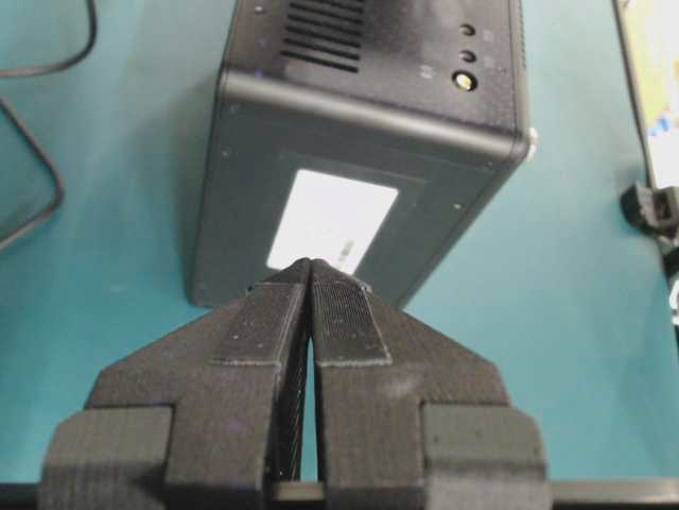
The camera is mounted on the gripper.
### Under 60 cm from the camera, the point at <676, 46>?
Nope

